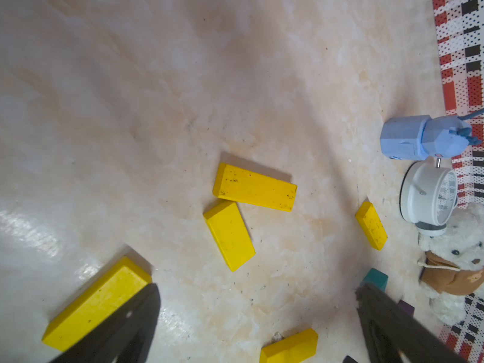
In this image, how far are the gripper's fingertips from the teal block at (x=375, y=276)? 13.8 inches from the fingertips.
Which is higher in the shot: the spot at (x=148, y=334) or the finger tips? In the shot, the finger tips appear higher than the spot at (x=148, y=334).
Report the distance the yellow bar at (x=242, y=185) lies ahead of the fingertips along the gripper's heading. 4.2 inches or so.
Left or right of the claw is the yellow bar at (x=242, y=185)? Left, that's it.
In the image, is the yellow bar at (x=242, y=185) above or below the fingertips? In the image, the yellow bar at (x=242, y=185) is above the fingertips.
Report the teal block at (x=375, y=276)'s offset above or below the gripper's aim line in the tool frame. It's 8.5 inches down in the gripper's frame.
